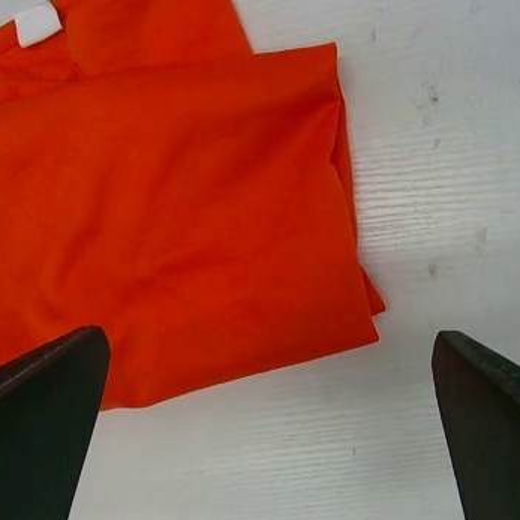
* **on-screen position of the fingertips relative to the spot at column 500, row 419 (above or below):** above
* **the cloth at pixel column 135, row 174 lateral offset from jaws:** 71 millimeters to the left
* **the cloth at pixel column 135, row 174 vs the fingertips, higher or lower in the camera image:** higher
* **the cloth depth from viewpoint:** 286 millimeters
